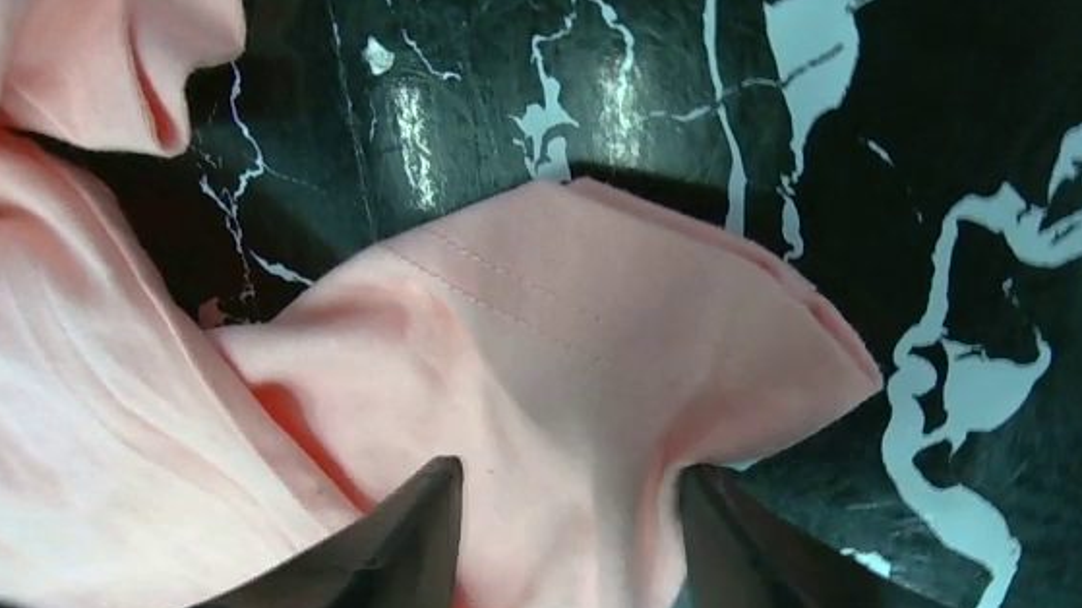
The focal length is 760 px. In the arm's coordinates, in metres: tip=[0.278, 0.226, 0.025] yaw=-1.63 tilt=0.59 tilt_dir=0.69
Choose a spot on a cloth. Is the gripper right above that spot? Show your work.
Cloth: at (577, 339)
Going straight down, the gripper lands at: (571, 475)
Error right in the picture: about 0.000 m
Error up in the picture: about 0.028 m
Picture right, in the arm's axes = (cos(yaw), sin(yaw)) = (cos(-1.63), sin(-1.63)) = (-0.059, -0.998)
Picture up, in the arm's axes = (-sin(yaw), cos(yaw)) = (0.998, -0.059)
Move = error right * picture right + error up * picture up = 0.000 * (-0.059, -0.998) + 0.028 * (0.998, -0.059) = (0.028, -0.002) m
Goal = tip + move = (0.278, 0.226) + (0.028, -0.002) = (0.306, 0.224) m
Length of the move = sqrt(0.028^2 + (-0.002)^2) = 0.028 m
Lined up (within 0.02 m)? 0.028 >= 0.02, so no
